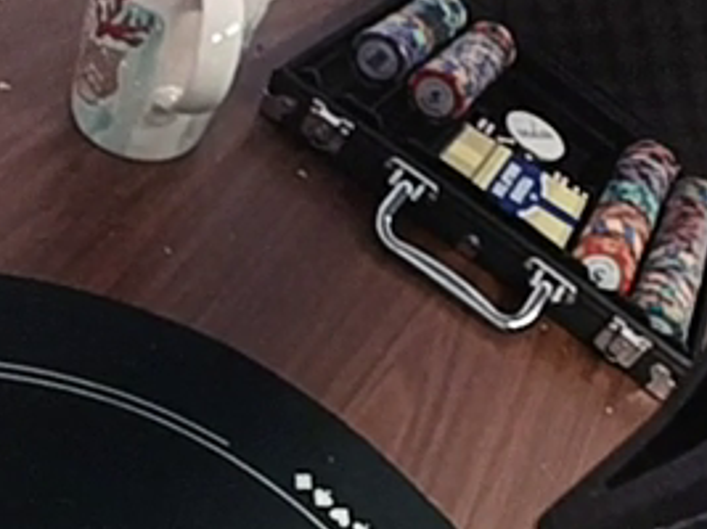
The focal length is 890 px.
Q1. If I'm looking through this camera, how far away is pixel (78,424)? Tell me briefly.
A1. Pixel (78,424) lies at roughly 33.9 centimetres from the camera.

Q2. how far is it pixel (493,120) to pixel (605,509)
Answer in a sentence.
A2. The actual distance between pixel (493,120) and pixel (605,509) is close to 48.7 centimetres.

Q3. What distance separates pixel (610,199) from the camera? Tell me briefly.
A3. Pixel (610,199) sits 54.4 centimetres from the camera.

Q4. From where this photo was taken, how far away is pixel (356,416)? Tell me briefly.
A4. Pixel (356,416) sits 39.9 centimetres from the camera.

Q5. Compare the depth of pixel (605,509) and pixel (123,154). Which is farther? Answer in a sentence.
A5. In terms of distance to the camera, between pixel (605,509) and pixel (123,154) the larger belongs to pixel (123,154).

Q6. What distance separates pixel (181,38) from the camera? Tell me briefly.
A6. The range from the camera to pixel (181,38) is 38.8 centimetres.

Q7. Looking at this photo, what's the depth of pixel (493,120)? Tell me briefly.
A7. The camera depth at pixel (493,120) is 60.2 centimetres.

